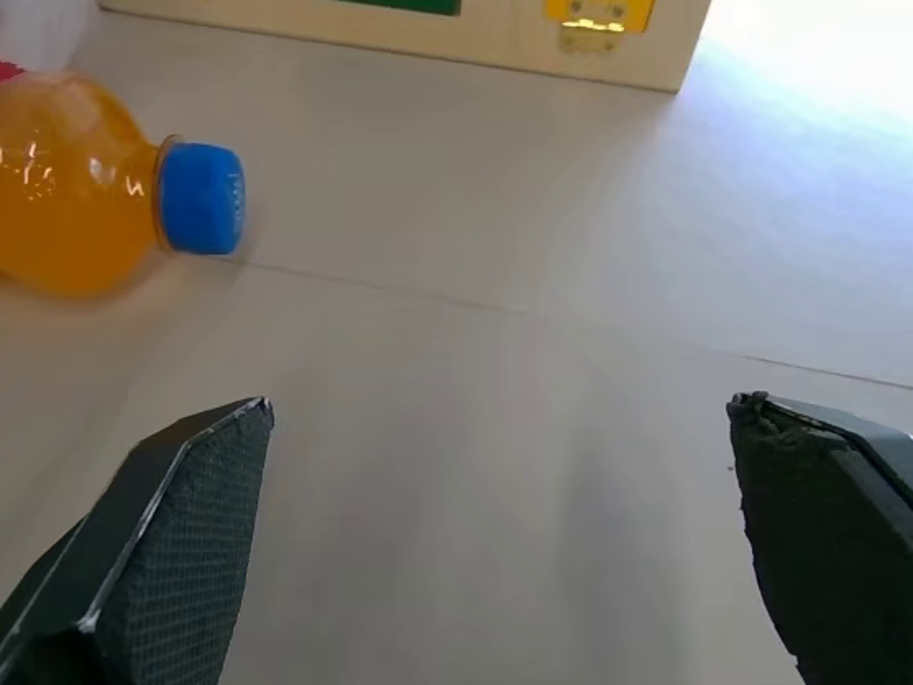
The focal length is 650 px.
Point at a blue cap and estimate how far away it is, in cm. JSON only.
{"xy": [201, 174], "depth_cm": 17.8}
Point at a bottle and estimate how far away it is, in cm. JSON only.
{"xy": [46, 191], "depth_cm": 16.2}
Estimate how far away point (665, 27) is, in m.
0.293
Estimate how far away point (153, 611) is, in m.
0.062
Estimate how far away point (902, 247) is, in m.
0.239
